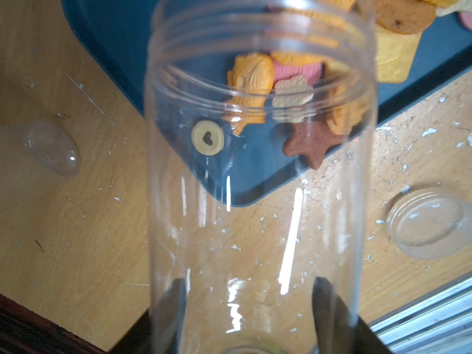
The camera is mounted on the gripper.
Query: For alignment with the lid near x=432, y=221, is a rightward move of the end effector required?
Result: Yes.
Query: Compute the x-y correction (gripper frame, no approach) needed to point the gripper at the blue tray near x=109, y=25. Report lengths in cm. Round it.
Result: It's 11 cm left and 12 cm up.
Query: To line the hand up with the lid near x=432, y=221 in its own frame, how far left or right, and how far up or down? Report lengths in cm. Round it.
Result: The gripper should go 17 cm right and 3 cm down.
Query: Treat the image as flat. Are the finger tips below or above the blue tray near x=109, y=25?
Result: In the image, the finger tips are below the blue tray near x=109, y=25.
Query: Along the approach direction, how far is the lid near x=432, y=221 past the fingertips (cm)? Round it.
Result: Something like 9 cm.
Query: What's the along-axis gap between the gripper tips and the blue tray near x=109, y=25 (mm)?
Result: Approx. 126 mm.
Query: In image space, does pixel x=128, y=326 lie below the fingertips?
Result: Yes.
